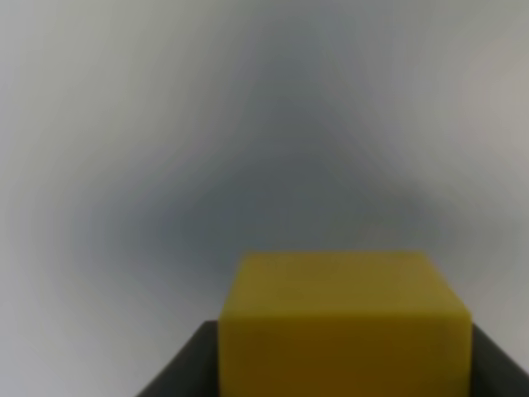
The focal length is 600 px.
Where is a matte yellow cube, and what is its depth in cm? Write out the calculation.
Location: (341, 341)
Edge pixels: (219, 342), (470, 342)
Span in pixels = 470 − 219 = 251 px
True span ≈ 4.3 cm
Distance from the camera = focal length × true span ÷ span in pixels = 600 × 4.3 ÷ 251 = 10.3 cm
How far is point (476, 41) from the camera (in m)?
0.191
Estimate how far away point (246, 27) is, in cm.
19.3
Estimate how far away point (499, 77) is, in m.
0.192
